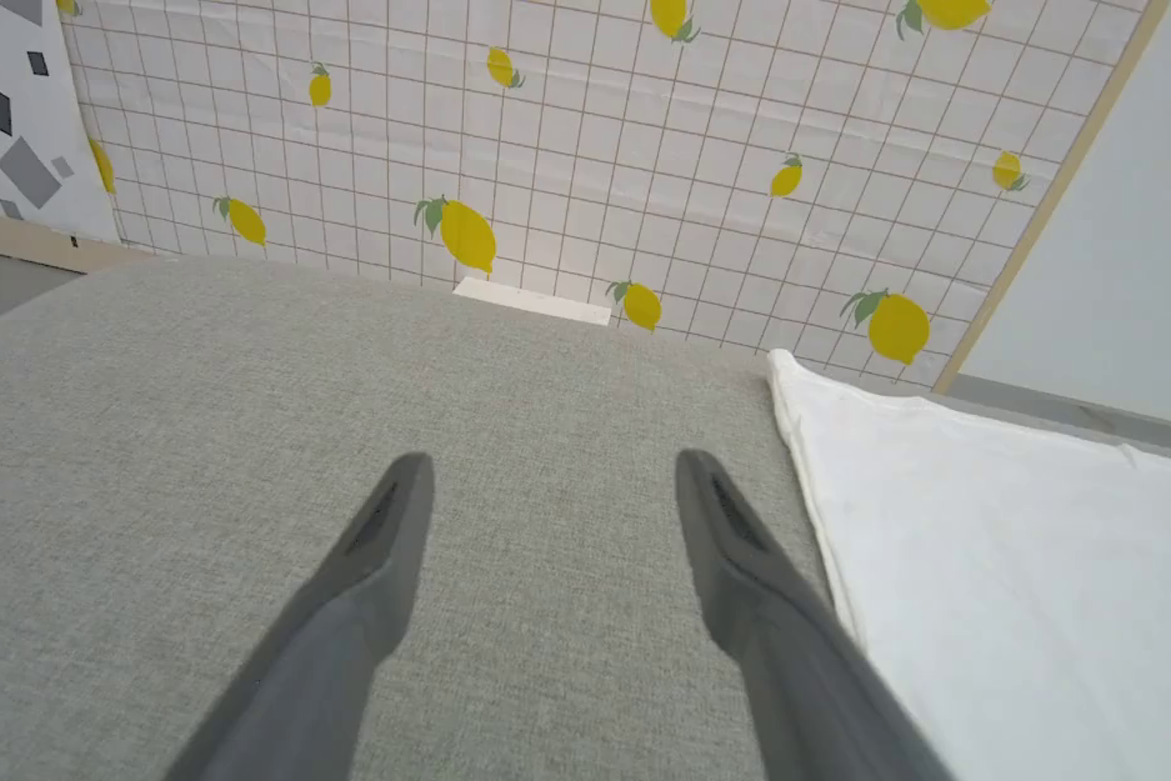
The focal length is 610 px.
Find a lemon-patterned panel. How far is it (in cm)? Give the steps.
Location: (607, 151)
Opposite edges: (118, 196), (1046, 196)
Size in the image = 1046 - 118 = 928 px
Real size ~ 127.8 cm
Distance from the camera = focal length * real size / size in the image = 610 * 127.8 / 928 = 84.0 cm
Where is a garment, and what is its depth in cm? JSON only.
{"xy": [1044, 587], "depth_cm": 22.1}
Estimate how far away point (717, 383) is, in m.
0.32
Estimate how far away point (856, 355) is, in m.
0.85
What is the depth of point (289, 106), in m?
0.81
